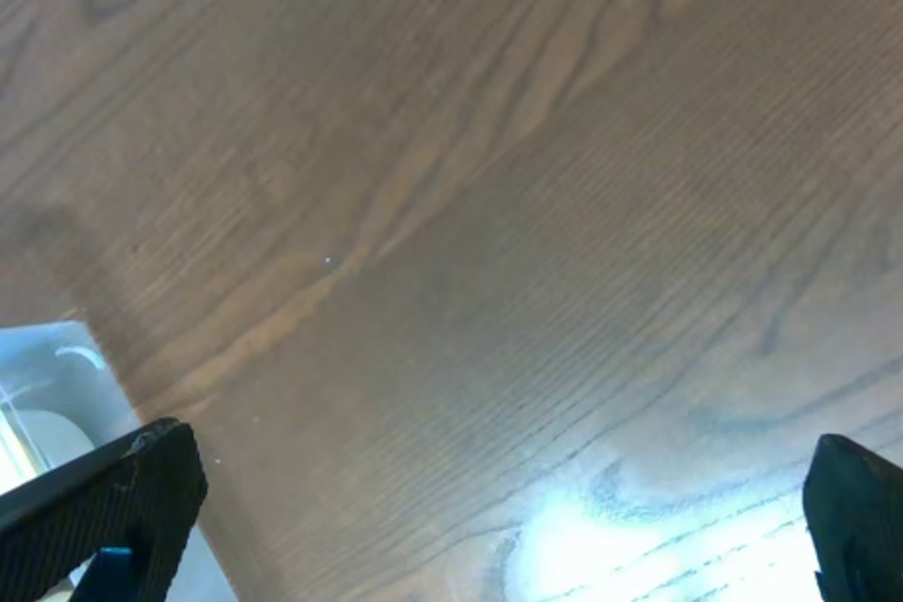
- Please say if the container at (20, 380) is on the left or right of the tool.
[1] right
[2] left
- [2] left
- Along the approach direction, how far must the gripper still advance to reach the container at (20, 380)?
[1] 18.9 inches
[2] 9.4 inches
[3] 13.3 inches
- [2] 9.4 inches
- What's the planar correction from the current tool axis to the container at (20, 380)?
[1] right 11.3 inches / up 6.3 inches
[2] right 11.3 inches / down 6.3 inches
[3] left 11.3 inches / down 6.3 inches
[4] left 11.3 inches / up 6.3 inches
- [3] left 11.3 inches / down 6.3 inches
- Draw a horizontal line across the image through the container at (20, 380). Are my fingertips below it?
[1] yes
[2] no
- [1] yes
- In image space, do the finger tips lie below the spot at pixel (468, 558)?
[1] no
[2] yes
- [1] no
